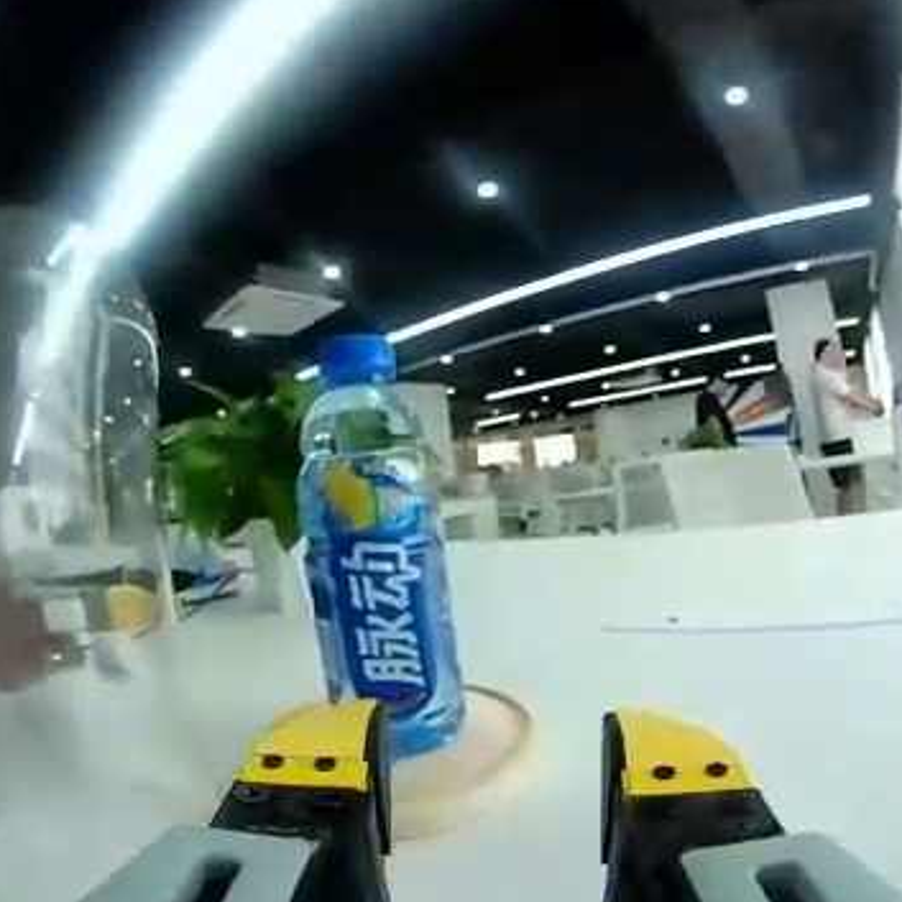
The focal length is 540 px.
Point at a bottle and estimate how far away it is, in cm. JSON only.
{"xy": [379, 581], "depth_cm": 23.0}
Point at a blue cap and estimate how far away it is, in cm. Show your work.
Pixel: (351, 359)
Edge pixels: (320, 361), (394, 361)
Size in pixels = 394 - 320 = 74 px
Real size ~ 3.7 cm
Distance from the camera = focal length * real size / size in pixels = 540 * 3.7 / 74 = 27.0 cm
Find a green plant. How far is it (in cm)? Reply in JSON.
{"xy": [231, 461], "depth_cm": 56.8}
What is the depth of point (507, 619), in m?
0.54
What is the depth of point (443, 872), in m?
0.15
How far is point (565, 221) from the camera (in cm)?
357.7
